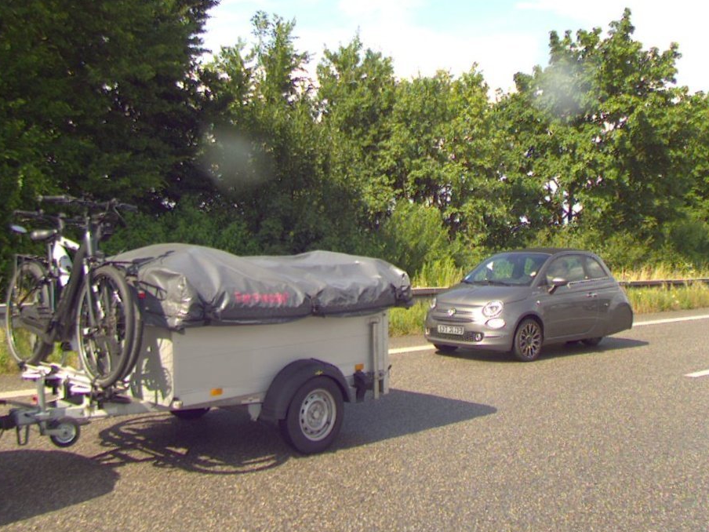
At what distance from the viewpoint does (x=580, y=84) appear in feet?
85.0

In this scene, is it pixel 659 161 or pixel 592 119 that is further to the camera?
pixel 592 119

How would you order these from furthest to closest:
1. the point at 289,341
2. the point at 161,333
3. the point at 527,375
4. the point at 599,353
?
the point at 599,353 → the point at 527,375 → the point at 289,341 → the point at 161,333

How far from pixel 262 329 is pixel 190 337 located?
0.55 m

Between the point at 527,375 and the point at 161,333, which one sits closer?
the point at 161,333

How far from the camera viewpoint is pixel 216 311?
498 cm

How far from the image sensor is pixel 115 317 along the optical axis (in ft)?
16.9

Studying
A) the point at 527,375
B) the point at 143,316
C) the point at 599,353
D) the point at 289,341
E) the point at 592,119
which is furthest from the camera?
the point at 592,119

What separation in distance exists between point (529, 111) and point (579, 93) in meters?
2.33

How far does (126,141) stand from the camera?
15.0m

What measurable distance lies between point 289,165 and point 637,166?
14.4m

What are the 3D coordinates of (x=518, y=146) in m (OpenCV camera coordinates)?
(5.78, -4.10, 27.87)

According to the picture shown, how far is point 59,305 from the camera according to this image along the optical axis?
19.1ft

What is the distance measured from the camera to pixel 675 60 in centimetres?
2490

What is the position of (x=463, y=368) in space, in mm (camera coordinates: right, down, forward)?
(1345, 1219, 9785)

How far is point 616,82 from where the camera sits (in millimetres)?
27187

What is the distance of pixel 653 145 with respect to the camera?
83.8 feet

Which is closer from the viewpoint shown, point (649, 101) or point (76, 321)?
point (76, 321)

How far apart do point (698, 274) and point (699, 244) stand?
9378 mm

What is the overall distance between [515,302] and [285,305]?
5.81 m

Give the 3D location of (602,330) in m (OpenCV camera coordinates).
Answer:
(3.67, 0.92, 11.75)

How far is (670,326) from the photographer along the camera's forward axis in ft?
49.5

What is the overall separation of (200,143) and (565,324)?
1380 centimetres
